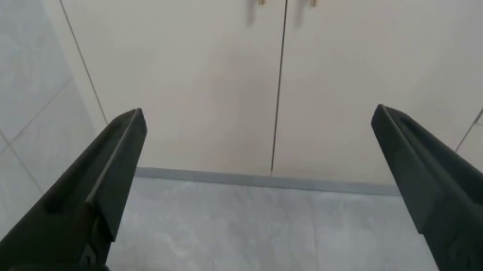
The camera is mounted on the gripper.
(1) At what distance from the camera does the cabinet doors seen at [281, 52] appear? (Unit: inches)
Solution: 21.9
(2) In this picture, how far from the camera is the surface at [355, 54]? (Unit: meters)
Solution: 0.545
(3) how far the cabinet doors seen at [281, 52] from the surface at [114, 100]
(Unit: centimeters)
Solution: 37.4
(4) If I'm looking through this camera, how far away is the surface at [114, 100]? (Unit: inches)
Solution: 26.1
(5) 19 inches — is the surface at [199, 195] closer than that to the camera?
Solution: No
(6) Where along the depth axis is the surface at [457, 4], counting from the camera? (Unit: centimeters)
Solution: 47.2
